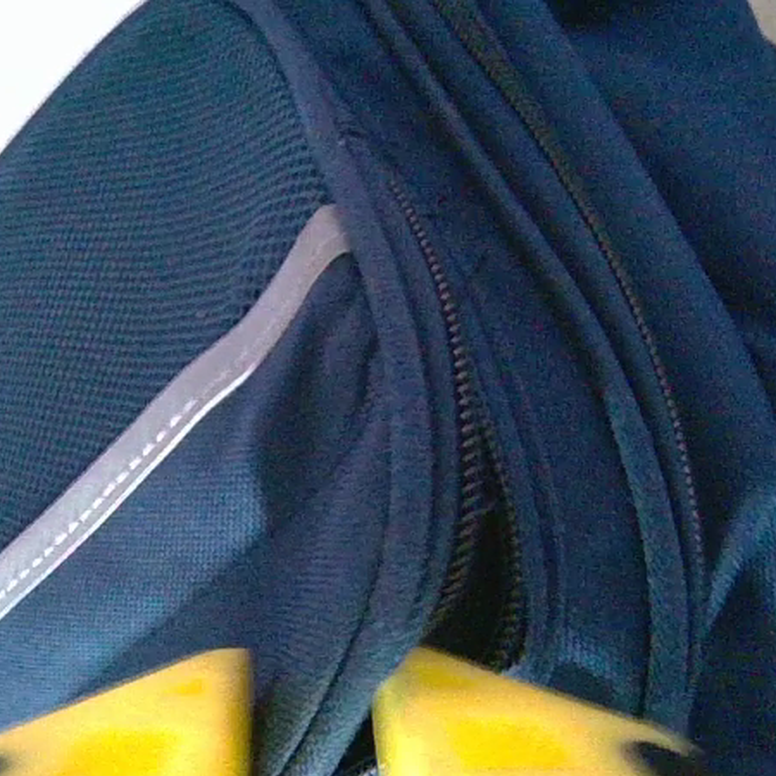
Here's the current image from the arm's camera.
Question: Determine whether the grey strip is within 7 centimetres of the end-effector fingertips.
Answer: Yes

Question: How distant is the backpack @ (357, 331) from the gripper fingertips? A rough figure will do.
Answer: Approx. 5 centimetres

